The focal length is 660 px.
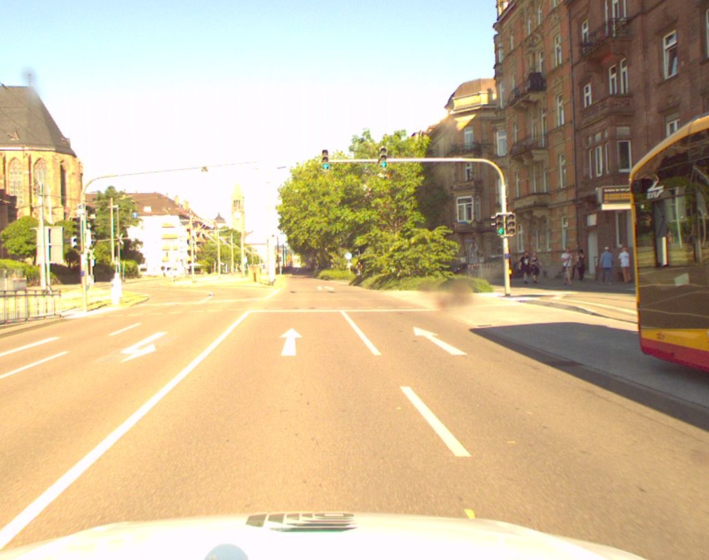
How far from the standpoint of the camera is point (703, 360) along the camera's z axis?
827 centimetres

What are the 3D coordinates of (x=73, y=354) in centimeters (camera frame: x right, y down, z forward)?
(-544, 140, 1223)

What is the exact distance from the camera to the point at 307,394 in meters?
7.87

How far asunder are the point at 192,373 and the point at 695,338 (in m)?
6.52

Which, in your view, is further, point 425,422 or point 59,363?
point 59,363

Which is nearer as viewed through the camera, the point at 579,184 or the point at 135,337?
the point at 135,337

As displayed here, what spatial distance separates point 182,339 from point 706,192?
10.1 m

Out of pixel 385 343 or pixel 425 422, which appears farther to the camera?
pixel 385 343

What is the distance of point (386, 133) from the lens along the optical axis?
72.0m

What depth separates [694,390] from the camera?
8173 mm

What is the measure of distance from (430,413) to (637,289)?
4334 mm

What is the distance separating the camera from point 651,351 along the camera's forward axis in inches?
373

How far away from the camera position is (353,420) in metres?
6.59

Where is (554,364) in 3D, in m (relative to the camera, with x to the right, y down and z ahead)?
(2.95, 1.25, 10.34)

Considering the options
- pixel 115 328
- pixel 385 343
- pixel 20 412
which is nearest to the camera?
pixel 20 412

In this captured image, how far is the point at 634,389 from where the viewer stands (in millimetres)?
8336

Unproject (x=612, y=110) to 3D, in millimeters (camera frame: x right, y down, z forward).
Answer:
(11641, -7696, 31451)

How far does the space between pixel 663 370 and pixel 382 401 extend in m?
4.40

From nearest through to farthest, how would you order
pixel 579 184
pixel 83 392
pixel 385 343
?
pixel 83 392 → pixel 385 343 → pixel 579 184

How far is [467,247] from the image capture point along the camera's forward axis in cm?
6579

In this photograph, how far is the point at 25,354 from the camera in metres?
12.7

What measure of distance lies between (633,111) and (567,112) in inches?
324

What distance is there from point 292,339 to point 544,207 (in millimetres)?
32473
